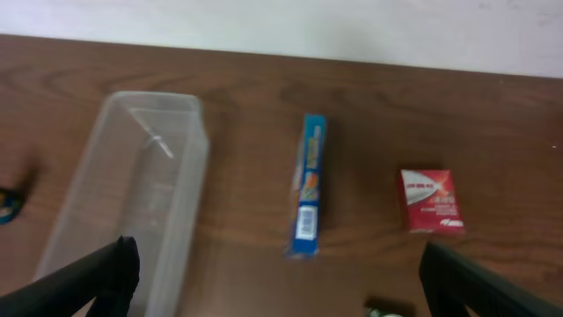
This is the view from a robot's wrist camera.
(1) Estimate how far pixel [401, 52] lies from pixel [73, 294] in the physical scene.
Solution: Pixel [73, 294] and pixel [401, 52] are 54.9 cm apart.
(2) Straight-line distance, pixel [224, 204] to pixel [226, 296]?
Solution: A straight line from pixel [224, 204] to pixel [226, 296] would be 12.5 cm long.
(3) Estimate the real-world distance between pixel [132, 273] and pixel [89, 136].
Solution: Pixel [89, 136] lies at a distance from pixel [132, 273] of about 47.9 cm.
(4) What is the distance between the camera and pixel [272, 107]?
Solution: Measured from the camera, pixel [272, 107] is 49.7 cm away.
